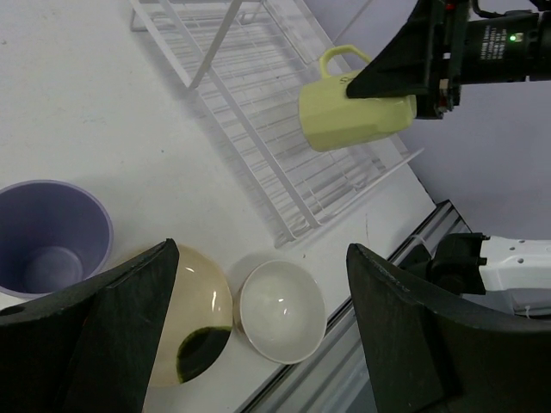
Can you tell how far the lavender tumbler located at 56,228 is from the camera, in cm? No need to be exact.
~32 centimetres
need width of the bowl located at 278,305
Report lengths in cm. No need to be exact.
~12 centimetres
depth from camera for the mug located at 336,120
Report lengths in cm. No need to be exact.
~36 centimetres
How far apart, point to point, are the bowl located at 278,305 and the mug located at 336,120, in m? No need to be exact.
~0.25 metres
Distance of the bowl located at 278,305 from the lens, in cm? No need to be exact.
~45 centimetres
